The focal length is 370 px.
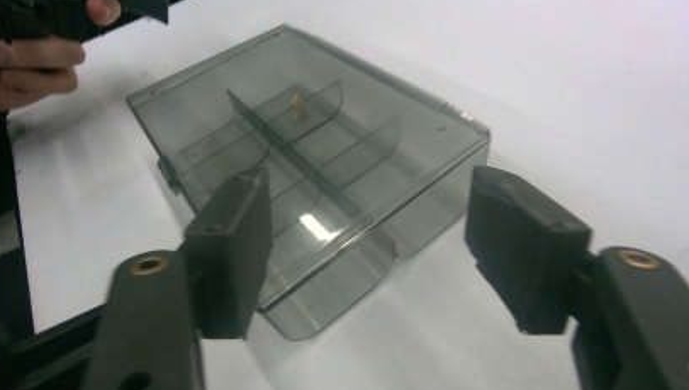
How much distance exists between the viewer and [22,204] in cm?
26.3

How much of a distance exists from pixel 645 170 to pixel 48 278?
33.6cm

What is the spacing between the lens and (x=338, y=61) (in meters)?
0.235

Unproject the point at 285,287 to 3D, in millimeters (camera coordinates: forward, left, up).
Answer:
(134, 21, -34)

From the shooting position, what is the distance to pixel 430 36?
0.312m

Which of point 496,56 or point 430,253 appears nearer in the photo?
point 430,253

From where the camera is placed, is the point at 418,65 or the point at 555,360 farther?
the point at 418,65

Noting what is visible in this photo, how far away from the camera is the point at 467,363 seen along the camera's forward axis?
0.147 m

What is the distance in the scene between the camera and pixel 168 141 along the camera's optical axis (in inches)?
10.02

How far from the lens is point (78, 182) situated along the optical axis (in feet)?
0.883

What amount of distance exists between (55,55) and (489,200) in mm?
305

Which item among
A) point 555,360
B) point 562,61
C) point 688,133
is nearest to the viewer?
point 555,360

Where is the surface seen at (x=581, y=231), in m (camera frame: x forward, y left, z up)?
(0.072, -0.047, -0.007)

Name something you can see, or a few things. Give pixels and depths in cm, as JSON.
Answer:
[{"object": "box", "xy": [324, 155], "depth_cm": 23.7}]

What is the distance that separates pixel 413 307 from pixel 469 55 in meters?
0.209

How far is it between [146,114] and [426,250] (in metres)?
0.193

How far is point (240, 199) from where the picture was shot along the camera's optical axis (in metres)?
0.083

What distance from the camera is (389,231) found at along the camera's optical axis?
0.507 ft
